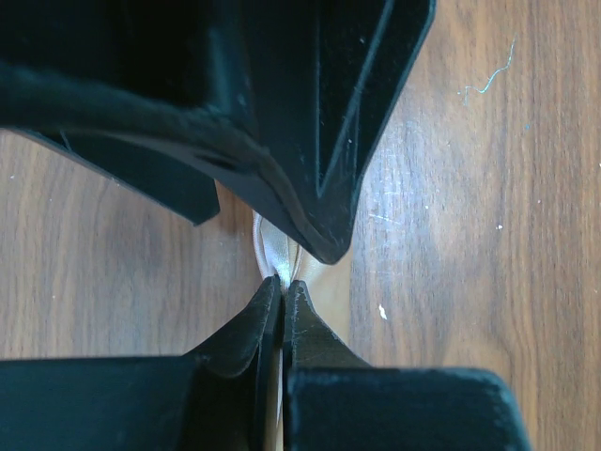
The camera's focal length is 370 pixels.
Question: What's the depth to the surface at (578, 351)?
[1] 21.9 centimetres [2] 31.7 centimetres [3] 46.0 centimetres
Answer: 1

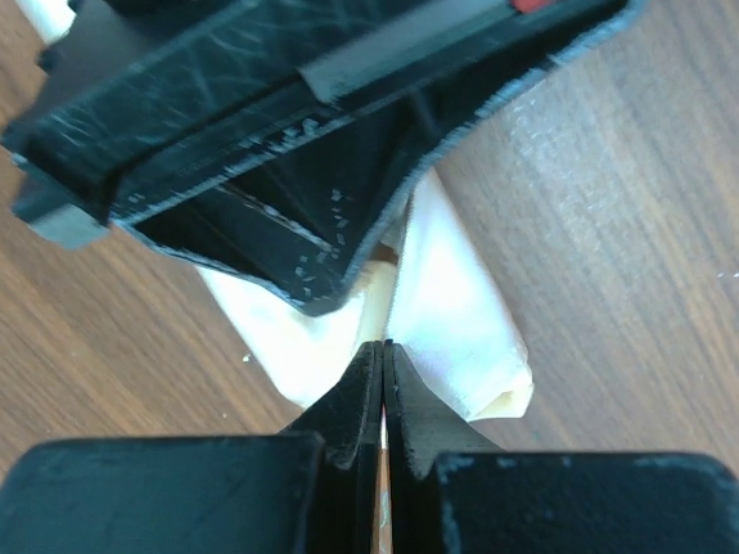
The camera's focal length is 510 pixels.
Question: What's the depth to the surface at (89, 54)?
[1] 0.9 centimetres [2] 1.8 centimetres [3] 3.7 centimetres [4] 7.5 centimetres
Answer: 4

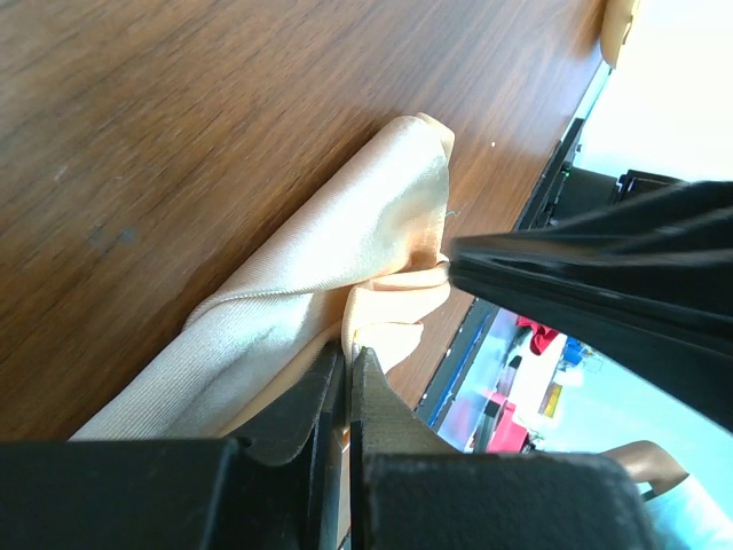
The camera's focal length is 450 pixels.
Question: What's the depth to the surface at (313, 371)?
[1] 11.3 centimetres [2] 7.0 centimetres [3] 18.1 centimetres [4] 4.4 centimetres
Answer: 1

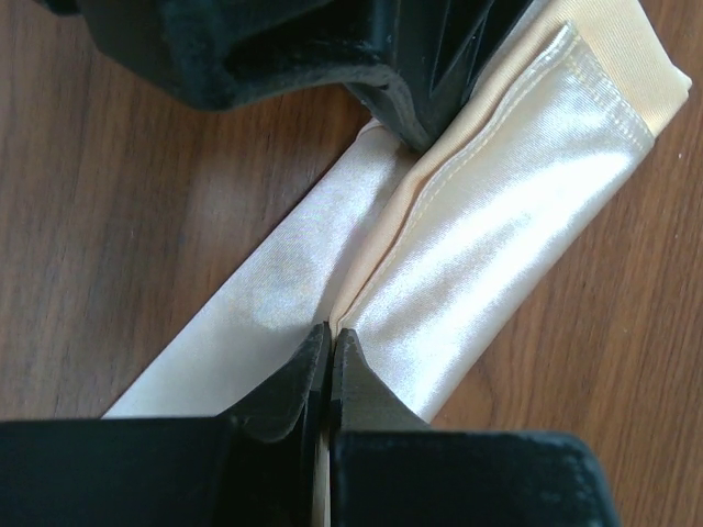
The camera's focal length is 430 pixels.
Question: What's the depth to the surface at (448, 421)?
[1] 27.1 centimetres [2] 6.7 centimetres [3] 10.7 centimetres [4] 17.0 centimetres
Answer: 4

